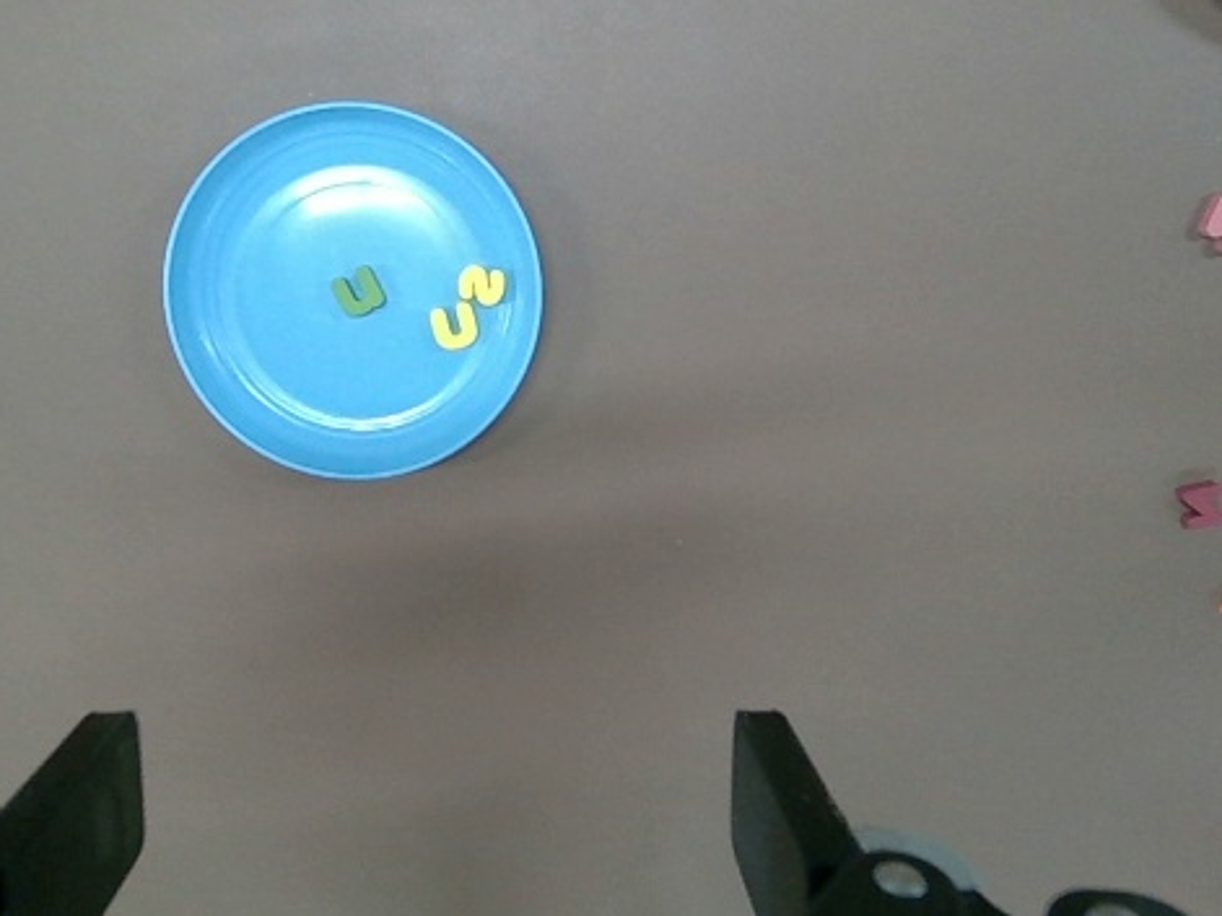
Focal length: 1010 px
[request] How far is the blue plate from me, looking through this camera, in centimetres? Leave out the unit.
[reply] 54
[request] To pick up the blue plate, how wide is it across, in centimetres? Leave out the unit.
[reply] 20
